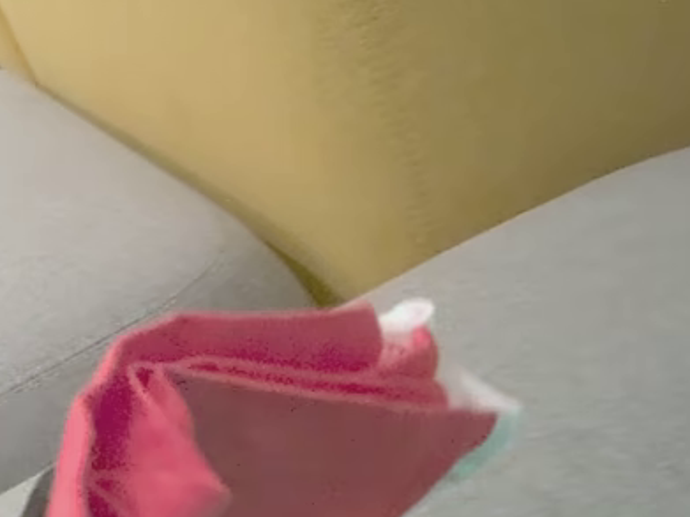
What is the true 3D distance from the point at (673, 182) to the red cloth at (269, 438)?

~327 millimetres

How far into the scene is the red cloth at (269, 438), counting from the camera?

~117 millimetres

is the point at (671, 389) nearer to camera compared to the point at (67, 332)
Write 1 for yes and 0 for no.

1

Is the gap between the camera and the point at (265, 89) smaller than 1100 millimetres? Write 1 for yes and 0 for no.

1

